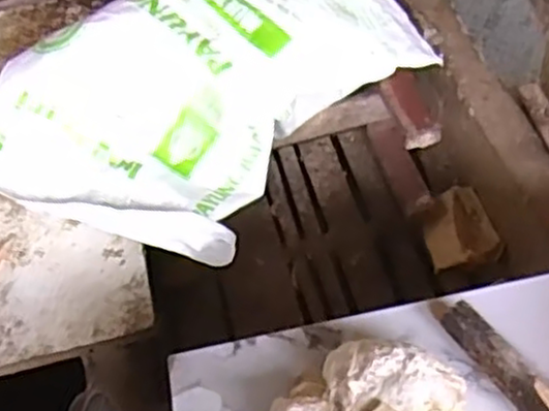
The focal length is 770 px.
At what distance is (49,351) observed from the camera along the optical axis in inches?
39.66

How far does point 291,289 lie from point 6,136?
489mm

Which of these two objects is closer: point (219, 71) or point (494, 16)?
point (219, 71)

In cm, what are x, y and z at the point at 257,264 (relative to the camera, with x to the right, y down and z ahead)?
(-2.7, 9.8, 125.2)

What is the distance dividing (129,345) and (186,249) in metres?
0.152

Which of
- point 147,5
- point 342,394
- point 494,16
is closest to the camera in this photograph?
point 342,394

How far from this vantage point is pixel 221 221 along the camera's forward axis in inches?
41.51

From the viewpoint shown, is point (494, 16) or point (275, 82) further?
point (494, 16)

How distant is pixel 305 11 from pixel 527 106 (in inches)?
14.25

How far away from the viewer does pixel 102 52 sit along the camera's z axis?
109.6cm

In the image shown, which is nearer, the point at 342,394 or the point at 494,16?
the point at 342,394

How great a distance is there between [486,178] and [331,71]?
30.6 centimetres

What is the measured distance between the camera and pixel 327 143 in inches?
56.23

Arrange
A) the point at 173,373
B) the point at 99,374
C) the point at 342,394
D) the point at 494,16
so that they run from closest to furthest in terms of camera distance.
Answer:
the point at 342,394, the point at 173,373, the point at 99,374, the point at 494,16

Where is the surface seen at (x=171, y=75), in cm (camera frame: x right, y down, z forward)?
(-14.7, -18.4, 109.9)

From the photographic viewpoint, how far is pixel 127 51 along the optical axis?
1097mm

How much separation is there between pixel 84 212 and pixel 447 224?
1.875 ft

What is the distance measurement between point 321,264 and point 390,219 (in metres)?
0.143

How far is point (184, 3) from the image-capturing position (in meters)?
1.120

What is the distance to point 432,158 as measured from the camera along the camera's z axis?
136.5 centimetres

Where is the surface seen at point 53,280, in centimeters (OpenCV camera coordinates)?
(-31.0, 10.5, 106.9)

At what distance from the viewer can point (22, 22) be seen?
4.747 ft

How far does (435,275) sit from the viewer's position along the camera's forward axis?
1.216m
